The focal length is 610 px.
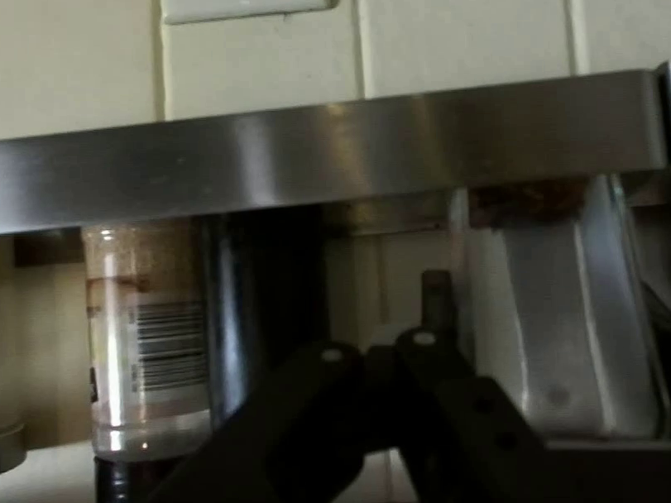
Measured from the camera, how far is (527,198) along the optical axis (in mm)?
153

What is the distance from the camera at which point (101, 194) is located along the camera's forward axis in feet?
0.550

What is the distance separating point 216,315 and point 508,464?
124 millimetres

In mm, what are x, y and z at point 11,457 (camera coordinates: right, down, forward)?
(-116, 75, 239)

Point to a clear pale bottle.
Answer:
(564, 331)

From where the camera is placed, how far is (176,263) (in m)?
0.209

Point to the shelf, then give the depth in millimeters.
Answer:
[270, 160], 158 millimeters

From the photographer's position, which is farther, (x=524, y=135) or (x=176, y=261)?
(x=176, y=261)

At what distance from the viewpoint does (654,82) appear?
140 mm

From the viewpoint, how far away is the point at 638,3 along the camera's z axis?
22.2 centimetres

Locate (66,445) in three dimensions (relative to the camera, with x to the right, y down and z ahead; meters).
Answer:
(-0.105, 0.077, 0.257)

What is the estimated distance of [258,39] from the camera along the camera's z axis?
25.2 centimetres

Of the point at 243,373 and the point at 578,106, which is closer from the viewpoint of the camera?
the point at 578,106

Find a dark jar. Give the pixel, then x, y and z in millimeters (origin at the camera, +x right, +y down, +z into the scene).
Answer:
[262, 299], at (-21, 14, 184)

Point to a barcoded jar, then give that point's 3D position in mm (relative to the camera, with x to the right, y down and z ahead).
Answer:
[150, 347], at (-58, 31, 206)

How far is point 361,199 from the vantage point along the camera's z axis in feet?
0.512

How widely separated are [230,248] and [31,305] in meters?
0.125

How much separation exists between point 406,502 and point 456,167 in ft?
0.448

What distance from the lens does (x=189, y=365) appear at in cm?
20.9

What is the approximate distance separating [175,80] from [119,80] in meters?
0.023

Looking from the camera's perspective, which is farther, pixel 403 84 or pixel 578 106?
pixel 403 84
